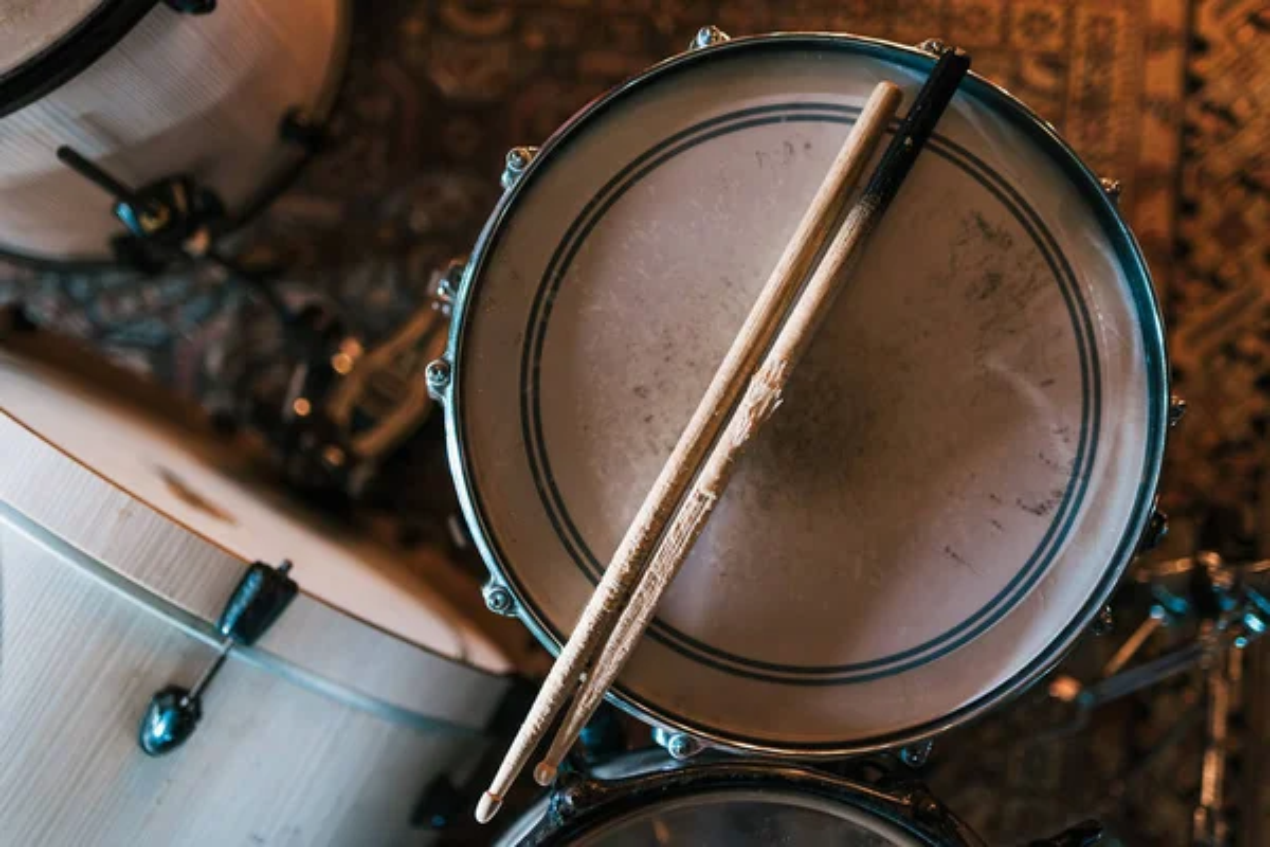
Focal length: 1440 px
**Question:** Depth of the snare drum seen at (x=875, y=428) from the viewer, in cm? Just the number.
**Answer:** 73.2

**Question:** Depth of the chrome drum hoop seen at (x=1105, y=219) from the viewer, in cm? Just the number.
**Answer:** 71.4

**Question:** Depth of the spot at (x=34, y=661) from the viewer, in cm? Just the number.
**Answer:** 70.3

